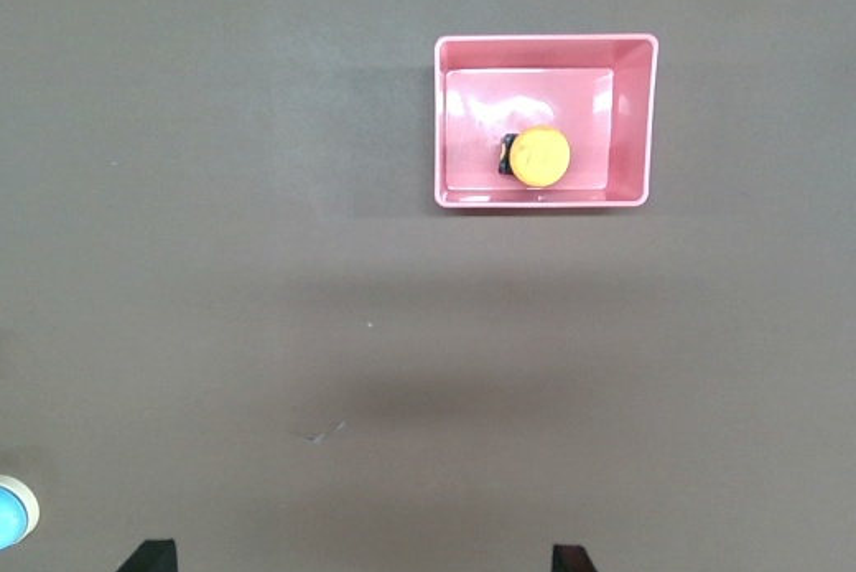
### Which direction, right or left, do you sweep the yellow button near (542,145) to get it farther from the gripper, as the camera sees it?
Right

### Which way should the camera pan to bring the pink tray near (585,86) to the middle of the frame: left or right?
Right

